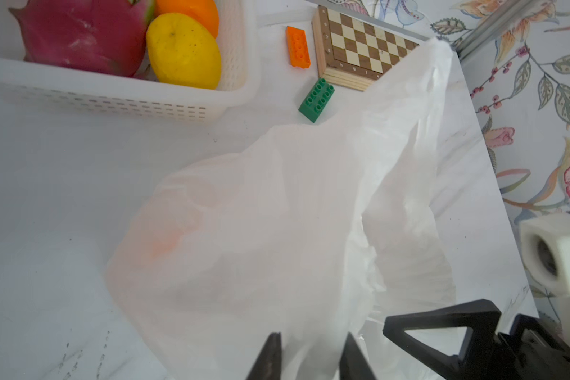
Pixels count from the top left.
(1) Does the green brick @ [316, 99] appear on the left or right relative to the tool tip?
Solution: Right
(2) How far in the gripper's pointing direction does the green brick @ [316, 99] lie beyond the fingertips?
Solution: 350 millimeters
